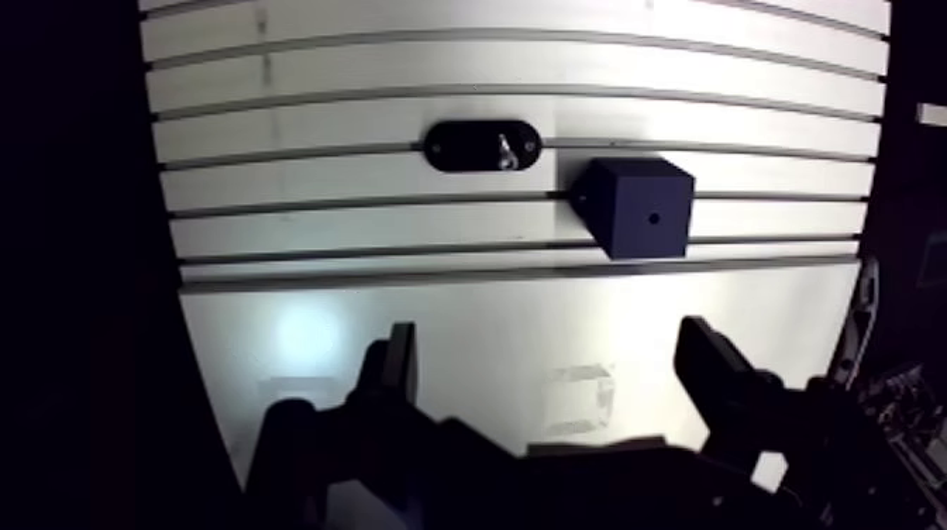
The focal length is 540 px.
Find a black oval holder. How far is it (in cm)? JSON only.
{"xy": [453, 145], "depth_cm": 45.6}
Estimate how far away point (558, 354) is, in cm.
56.7
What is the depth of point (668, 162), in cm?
46.9
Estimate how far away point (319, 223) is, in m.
0.50
